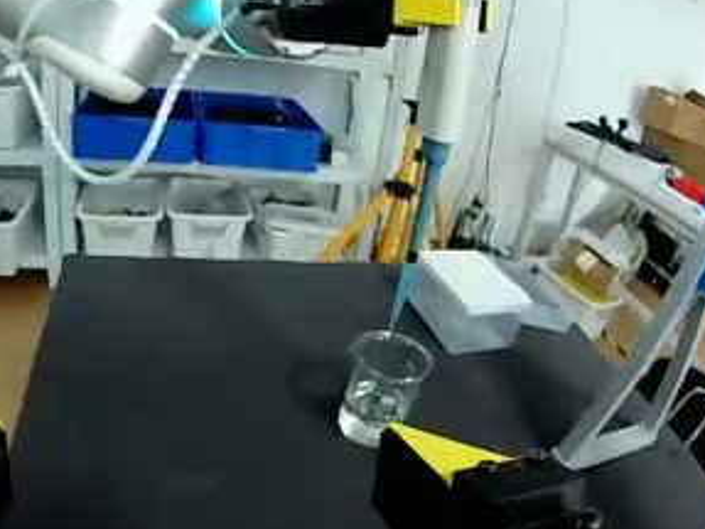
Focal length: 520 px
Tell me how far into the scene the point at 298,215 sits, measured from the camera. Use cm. Its depth is about 205.4 cm.
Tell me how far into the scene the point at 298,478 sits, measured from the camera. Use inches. It's 15.2 in away.
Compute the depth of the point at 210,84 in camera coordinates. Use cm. Its depth is about 209.8 cm.
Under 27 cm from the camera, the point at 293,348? No.
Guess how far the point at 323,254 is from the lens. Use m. About 1.835 m from the camera.
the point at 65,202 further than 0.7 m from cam Yes.
